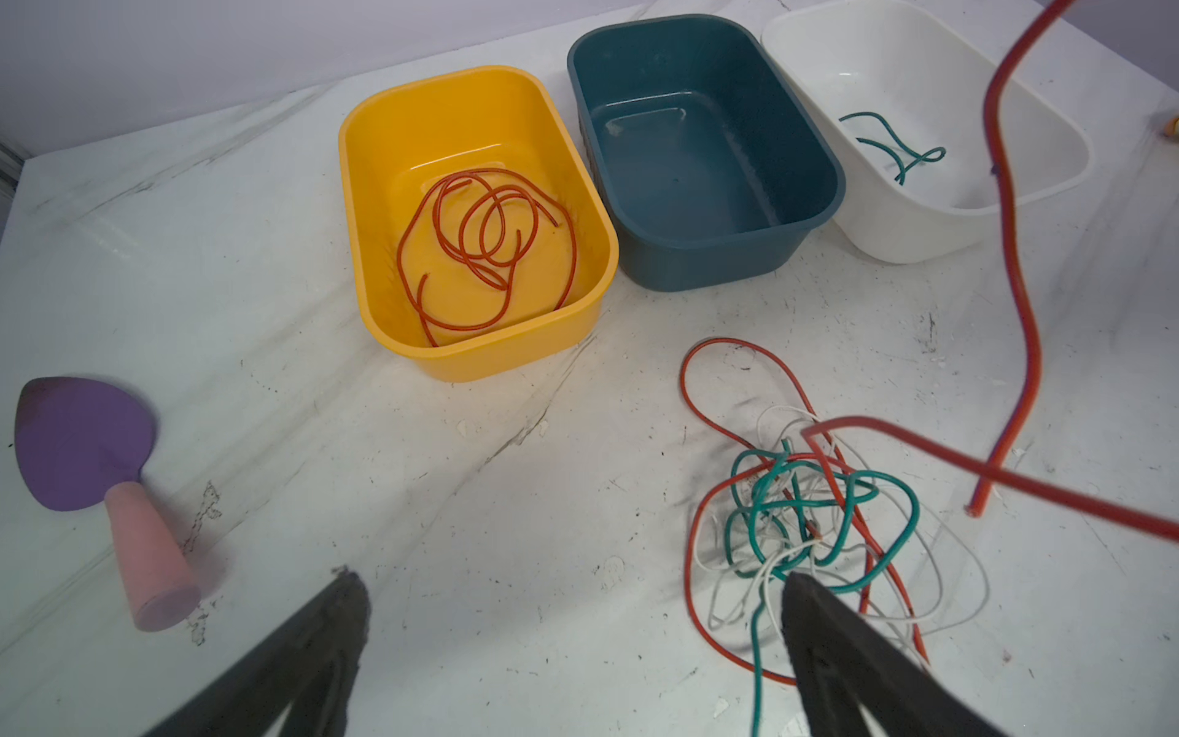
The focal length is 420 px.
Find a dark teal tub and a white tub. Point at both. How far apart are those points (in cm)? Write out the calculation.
Dark teal tub: at (702, 255), depth ≈ 27.0 cm
White tub: at (918, 235), depth ≈ 29.5 cm
Difference across the image ≈ 16.3 cm
Depth difference = 29.5 - 27.0 = 2.5 cm
Total distance = sqrt(difference across the image^2 + depth difference^2) = sqrt(16.3^2 + 2.5^2) = 16.5 cm
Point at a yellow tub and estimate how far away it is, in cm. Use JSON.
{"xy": [498, 357], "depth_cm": 26.3}
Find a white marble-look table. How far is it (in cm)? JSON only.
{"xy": [255, 320], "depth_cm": 32.5}
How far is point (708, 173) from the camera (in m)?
0.38
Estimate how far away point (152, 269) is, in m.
0.35
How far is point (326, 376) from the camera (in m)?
0.30
